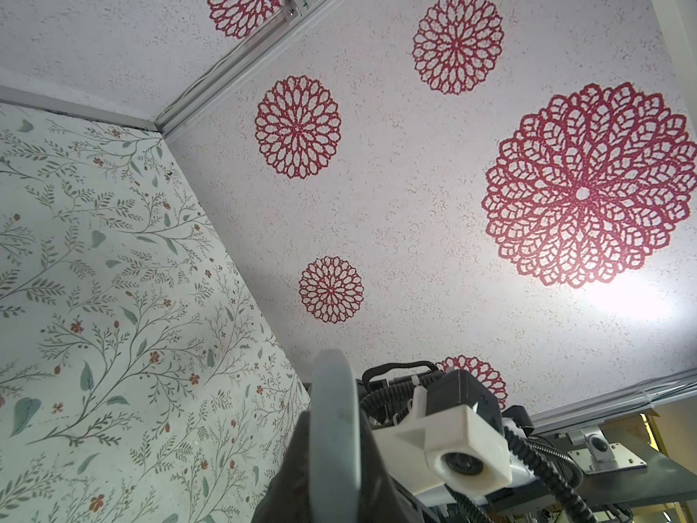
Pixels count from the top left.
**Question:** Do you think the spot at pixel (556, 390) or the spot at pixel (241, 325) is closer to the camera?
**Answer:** the spot at pixel (241, 325)

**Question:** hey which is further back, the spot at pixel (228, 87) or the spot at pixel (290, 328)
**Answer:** the spot at pixel (290, 328)

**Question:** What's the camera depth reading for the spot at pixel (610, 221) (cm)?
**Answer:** 64.1 centimeters

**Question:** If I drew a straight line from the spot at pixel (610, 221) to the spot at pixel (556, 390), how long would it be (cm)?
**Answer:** 39.4 centimeters

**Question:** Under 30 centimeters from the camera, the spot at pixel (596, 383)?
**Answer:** no

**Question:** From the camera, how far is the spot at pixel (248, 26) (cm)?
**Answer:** 58.9 centimeters

